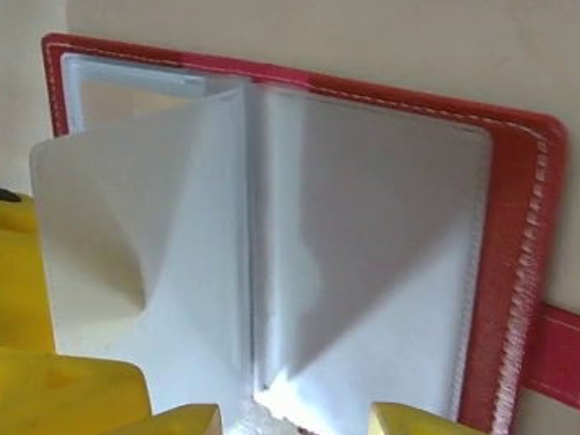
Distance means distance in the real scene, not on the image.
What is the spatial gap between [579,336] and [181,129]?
0.304ft

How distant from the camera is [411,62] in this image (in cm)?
13.3

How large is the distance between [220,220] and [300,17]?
0.052 m

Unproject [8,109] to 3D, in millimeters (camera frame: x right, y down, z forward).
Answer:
(-104, -40, 234)

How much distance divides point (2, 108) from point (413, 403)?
0.593 ft

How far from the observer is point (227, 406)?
7.21 inches

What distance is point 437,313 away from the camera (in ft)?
0.462

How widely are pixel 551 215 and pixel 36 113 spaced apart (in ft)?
0.578

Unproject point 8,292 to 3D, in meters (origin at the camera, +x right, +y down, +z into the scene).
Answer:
(-0.061, 0.016, 0.137)

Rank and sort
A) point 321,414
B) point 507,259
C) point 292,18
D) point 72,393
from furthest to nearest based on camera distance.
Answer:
point 321,414, point 292,18, point 507,259, point 72,393

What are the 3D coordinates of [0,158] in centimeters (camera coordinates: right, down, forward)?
(-11.4, -2.3, 25.0)

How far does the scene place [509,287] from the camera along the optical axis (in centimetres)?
12.8

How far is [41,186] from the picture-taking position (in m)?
0.112

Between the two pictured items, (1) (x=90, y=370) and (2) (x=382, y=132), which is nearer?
(1) (x=90, y=370)

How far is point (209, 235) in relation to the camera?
15.6 centimetres

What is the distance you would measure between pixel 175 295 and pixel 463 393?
69 mm

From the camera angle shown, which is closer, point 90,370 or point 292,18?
point 90,370

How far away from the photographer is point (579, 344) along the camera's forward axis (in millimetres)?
129

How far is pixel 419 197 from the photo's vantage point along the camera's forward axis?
0.135 metres

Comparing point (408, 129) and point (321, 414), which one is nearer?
point (408, 129)

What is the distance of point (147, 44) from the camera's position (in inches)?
7.02

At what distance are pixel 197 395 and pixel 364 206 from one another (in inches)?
2.61

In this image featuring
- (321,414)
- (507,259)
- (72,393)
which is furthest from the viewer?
(321,414)
